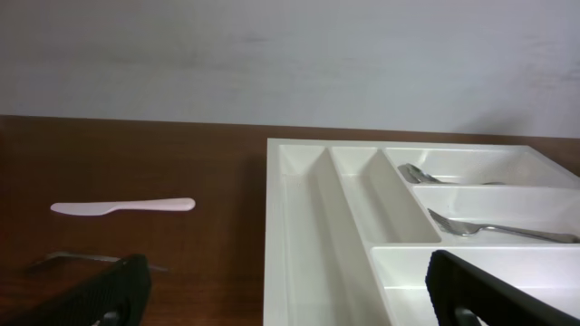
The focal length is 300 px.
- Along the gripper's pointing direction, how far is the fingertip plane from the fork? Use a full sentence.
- The approach-axis offset between the TCP and the fork is 22.5 cm.
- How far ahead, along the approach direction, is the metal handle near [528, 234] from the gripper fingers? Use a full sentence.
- The along-axis distance from the fingertips to the metal handle near [528, 234] works out to 22.2 cm.
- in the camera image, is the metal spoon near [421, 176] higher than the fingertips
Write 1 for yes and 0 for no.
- 1.
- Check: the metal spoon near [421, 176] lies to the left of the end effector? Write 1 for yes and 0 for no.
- 0
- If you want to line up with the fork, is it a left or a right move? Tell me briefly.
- Measured against the claw, the fork lies right.
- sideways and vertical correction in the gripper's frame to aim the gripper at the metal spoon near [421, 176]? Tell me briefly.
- You'd move 20.1 cm to the right and 14.3 cm down.
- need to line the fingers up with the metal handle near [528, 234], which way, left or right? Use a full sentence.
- In the photo, the metal handle near [528, 234] is found to the right of the gripper.
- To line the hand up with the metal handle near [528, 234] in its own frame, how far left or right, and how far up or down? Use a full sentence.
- It's 30.2 cm to the right and 17.0 cm down in the gripper's frame.
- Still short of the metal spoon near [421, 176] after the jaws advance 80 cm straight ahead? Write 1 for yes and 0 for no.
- 0
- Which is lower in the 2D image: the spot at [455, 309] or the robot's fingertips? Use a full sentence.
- The spot at [455, 309] is lower in the 2D image.
